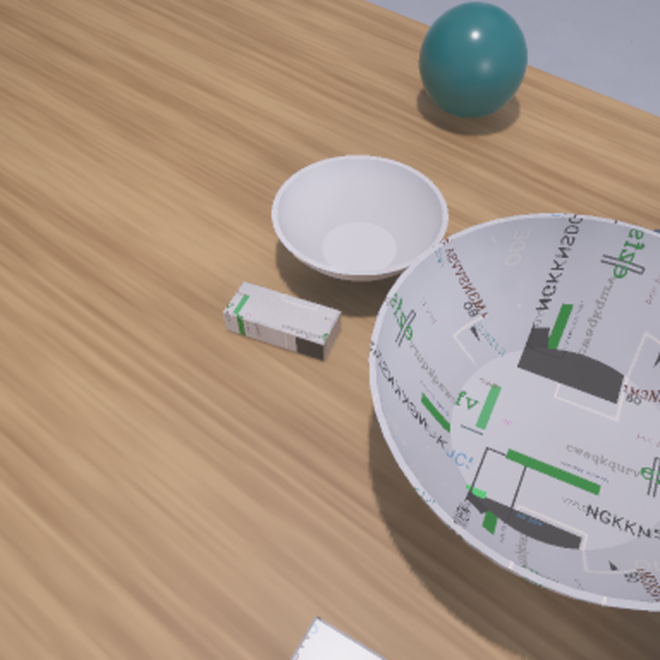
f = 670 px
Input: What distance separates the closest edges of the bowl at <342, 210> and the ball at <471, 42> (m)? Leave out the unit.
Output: 0.075
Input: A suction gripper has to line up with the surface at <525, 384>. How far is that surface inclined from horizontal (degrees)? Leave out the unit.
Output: 0
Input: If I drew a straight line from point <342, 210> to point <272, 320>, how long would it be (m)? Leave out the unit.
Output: 0.087
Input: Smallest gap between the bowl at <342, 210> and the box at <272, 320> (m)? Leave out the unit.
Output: 0.014
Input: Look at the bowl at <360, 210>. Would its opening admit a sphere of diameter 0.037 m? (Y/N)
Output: Y
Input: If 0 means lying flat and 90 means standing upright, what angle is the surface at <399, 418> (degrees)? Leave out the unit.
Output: 59
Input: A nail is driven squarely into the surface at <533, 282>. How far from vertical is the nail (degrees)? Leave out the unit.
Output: 55
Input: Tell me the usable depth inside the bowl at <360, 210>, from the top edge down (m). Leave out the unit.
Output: 0.026
